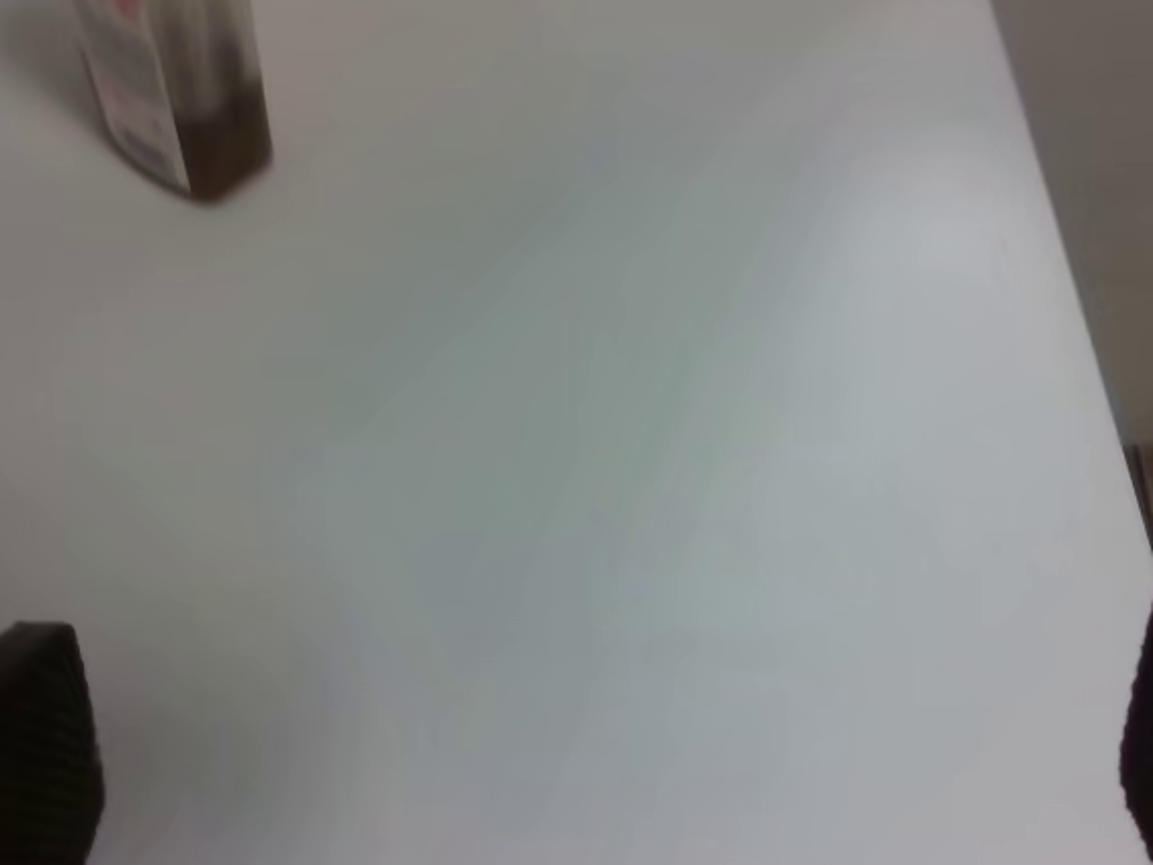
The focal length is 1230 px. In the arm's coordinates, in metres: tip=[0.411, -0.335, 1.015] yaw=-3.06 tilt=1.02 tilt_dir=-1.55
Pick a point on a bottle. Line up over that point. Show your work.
Bottle: at (160, 64)
Spot straight below the gripper: below the picture
Error right in the picture ~ -0.128 m
Error up in the picture ~ 0.289 m
Picture right, in the arm's axes = (cos(yaw), sin(yaw)) = (cos(-3.06), sin(-3.06)) = (-0.997, -0.082)
Picture up, in the arm's axes = (-sin(yaw), cos(yaw)) = (0.082, -0.997)
Move = error right * picture right + error up * picture up = -0.128 * (-0.997, -0.082) + 0.289 * (0.082, -0.997) = (0.151, -0.278) m
New position = tip + move = (0.411, -0.335) + (0.151, -0.278) = (0.562, -0.613) m
Length of the move = sqrt(0.151**2 + (-0.278)**2) = 0.316 m
Already lined up (within 0.02 m)? 0.316 >= 0.02, so no
